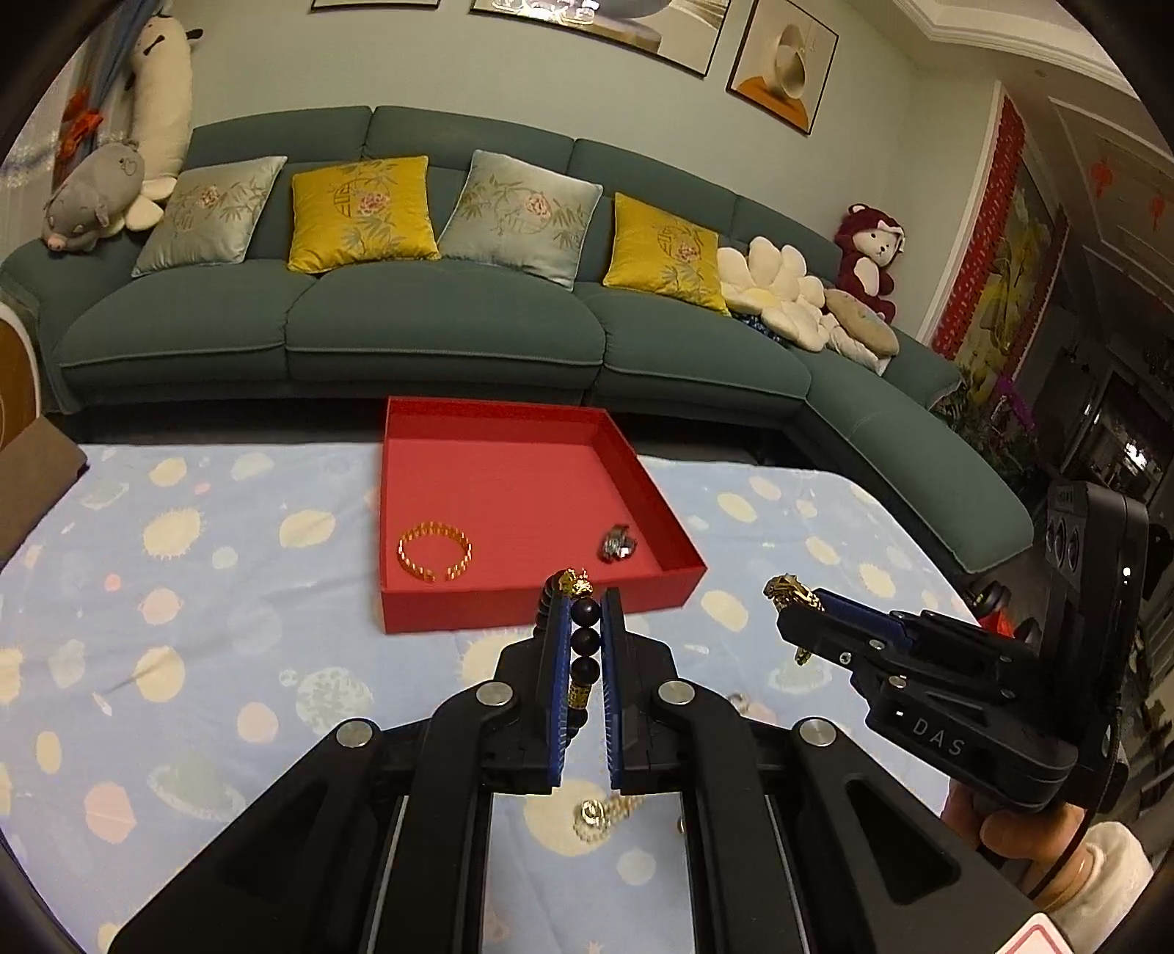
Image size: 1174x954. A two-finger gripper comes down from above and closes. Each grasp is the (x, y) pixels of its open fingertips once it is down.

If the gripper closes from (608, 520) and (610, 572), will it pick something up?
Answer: Yes

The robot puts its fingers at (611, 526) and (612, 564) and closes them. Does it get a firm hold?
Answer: Yes

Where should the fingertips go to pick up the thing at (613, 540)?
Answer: [[592, 518], [634, 575]]

